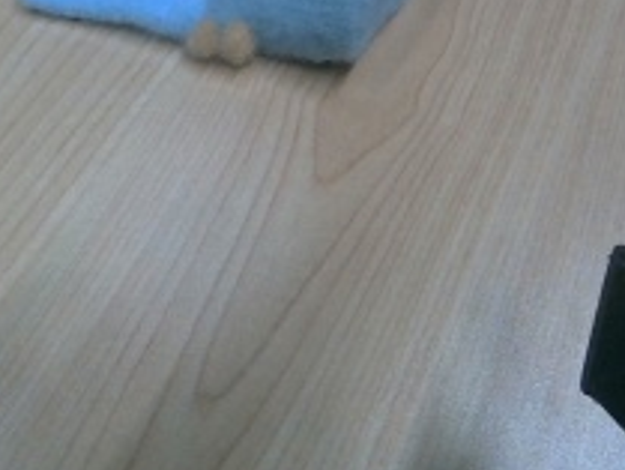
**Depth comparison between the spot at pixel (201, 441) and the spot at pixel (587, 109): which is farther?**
spot at pixel (587, 109)

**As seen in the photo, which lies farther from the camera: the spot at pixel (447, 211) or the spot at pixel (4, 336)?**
spot at pixel (447, 211)

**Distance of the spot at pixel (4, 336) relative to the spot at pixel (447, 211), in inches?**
4.0

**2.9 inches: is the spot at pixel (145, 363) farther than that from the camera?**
Yes.

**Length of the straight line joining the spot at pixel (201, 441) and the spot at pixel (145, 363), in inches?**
0.8

